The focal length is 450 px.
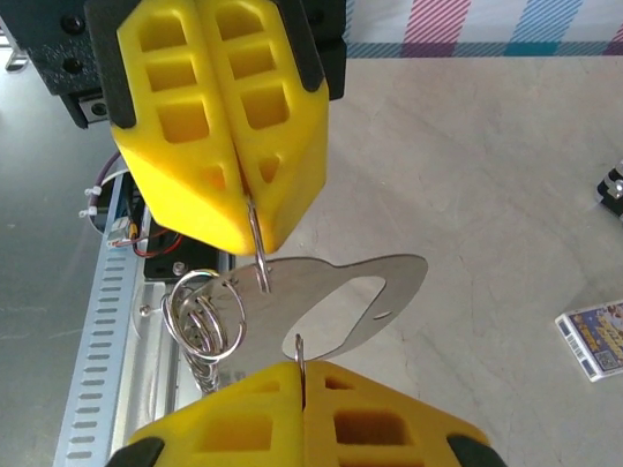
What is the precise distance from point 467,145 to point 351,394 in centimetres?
54.0

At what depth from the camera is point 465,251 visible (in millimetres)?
475

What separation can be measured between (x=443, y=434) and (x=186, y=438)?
3.6cm

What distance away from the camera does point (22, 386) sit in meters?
0.369

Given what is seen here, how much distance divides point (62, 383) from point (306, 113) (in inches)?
14.74

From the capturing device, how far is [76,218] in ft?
1.532

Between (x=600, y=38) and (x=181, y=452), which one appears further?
(x=600, y=38)

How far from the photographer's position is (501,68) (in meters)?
0.663

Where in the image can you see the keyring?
[261, 254]

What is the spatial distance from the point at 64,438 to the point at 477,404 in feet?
1.101

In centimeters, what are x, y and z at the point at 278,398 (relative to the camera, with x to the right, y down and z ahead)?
(-0.6, 2.7, 7.6)

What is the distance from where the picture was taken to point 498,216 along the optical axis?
50.4cm

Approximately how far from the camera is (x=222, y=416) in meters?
0.072

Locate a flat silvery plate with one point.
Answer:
(336, 280)

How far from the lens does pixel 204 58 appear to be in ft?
0.333

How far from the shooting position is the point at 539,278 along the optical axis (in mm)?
462

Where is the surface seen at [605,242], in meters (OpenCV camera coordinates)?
(0.313, 0.010, 0.492)

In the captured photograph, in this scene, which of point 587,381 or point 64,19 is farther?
point 587,381

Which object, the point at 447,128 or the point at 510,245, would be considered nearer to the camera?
the point at 510,245
